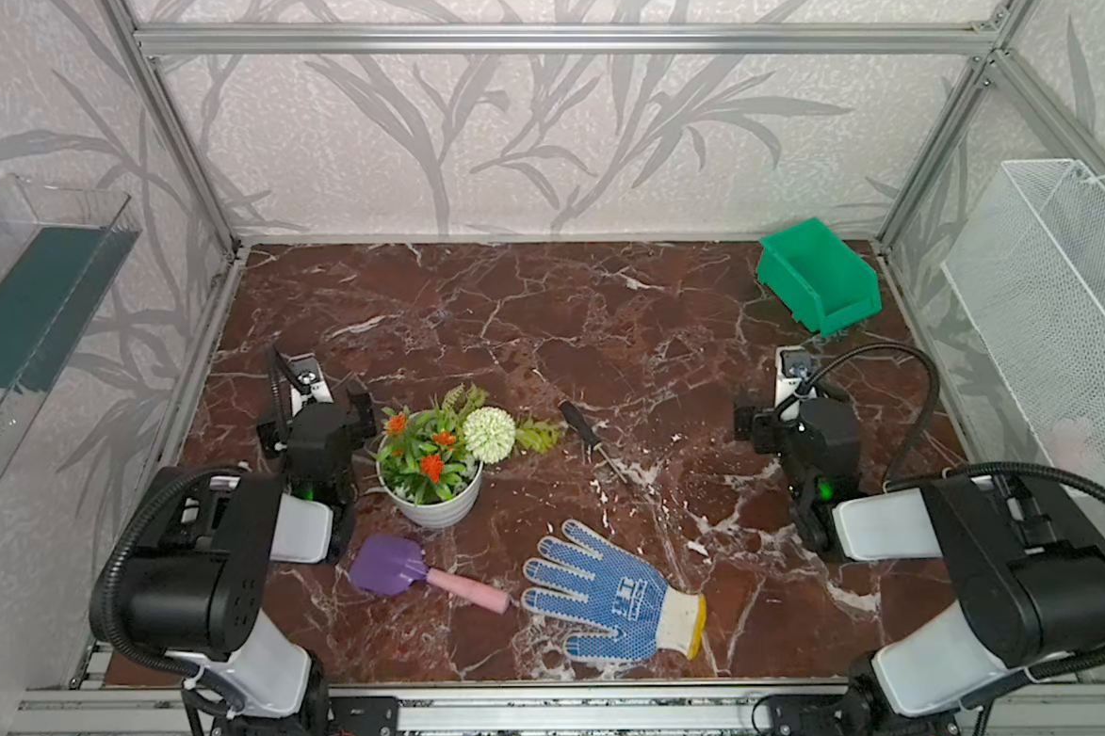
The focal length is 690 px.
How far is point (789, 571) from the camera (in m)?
0.869
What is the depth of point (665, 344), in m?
1.098
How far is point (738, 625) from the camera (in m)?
0.829
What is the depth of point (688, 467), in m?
0.962
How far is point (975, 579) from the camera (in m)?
0.487
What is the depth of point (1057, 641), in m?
0.459
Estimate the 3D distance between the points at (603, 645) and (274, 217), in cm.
88.7
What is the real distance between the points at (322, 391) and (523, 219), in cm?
54.4
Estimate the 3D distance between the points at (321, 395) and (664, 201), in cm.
68.8
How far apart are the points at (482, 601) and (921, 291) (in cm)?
90.9
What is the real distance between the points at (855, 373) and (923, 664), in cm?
53.6
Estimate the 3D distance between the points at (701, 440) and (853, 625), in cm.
28.5
